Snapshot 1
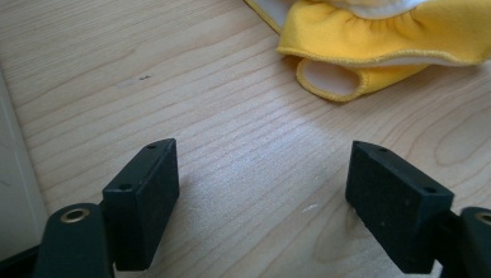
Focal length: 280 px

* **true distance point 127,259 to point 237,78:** 9.5 centimeters
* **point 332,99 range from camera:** 12.7 centimeters
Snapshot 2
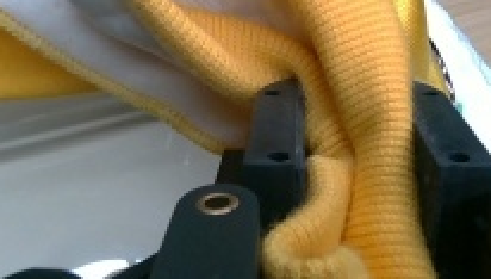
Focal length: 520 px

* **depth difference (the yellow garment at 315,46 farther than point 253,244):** 3.2 centimeters
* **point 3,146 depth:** 29.7 centimeters
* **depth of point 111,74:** 12.0 centimeters
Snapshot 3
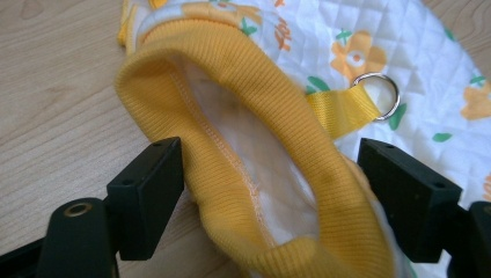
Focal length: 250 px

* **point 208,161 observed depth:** 9.0 centimeters
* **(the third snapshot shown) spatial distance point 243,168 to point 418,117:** 9.1 centimeters
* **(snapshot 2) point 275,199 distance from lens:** 7.9 centimeters
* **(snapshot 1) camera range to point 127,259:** 6.6 centimeters
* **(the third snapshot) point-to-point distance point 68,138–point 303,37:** 12.0 centimeters
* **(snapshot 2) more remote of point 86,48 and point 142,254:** point 142,254
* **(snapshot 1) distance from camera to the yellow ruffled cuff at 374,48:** 12.2 centimeters
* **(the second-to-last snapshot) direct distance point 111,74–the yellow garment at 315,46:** 5.0 centimeters
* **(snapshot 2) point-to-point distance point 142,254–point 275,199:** 20.8 centimeters
